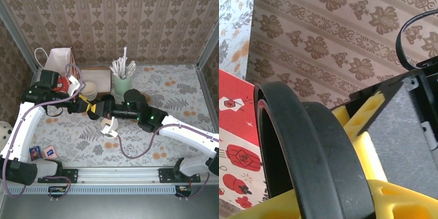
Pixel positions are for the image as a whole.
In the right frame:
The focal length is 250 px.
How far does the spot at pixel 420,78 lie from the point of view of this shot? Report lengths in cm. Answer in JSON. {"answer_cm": 13.4}
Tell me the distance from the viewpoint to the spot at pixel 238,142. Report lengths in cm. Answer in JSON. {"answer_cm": 37.1}
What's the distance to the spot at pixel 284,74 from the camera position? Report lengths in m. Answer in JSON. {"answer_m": 0.753}
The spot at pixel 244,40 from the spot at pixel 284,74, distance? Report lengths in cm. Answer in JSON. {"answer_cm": 17.2}
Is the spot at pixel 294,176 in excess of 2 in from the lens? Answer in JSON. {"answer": true}
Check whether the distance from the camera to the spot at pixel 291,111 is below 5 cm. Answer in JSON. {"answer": false}
